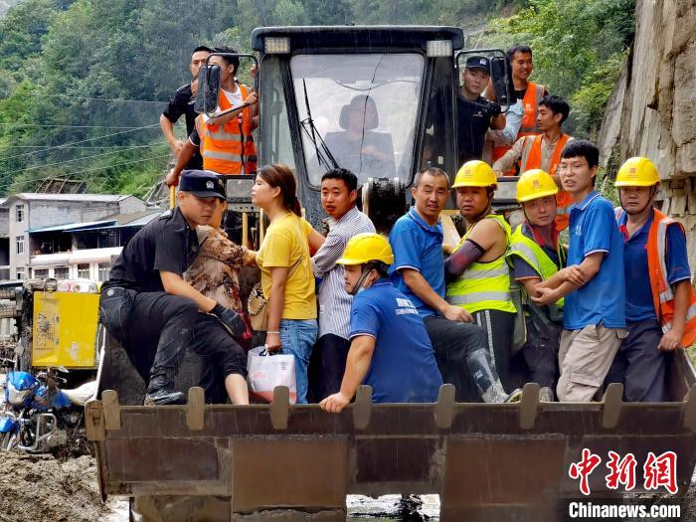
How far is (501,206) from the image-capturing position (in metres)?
8.94

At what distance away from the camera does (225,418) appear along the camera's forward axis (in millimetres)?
5918

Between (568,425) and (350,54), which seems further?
(350,54)

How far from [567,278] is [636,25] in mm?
15014

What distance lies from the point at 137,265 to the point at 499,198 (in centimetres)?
311

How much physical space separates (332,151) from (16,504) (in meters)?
4.07

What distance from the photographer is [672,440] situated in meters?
5.99

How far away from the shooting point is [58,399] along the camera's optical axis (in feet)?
55.4

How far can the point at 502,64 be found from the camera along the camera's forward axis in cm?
923

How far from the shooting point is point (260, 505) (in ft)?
19.4

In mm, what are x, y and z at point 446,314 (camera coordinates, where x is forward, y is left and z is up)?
(6738, -595, -323)

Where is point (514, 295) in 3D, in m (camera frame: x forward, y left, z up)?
(6.93, -1.03, -0.22)

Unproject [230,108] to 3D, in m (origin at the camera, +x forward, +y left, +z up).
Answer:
(9.71, 1.02, 1.32)

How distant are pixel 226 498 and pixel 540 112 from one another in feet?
15.9

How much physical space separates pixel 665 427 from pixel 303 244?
2370mm

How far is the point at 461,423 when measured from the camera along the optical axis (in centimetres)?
596

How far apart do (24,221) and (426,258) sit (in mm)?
64615

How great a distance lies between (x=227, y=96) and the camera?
32.5 feet

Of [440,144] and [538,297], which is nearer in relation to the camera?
[538,297]

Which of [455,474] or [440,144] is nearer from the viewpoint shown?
[455,474]

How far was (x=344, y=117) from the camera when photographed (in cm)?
938
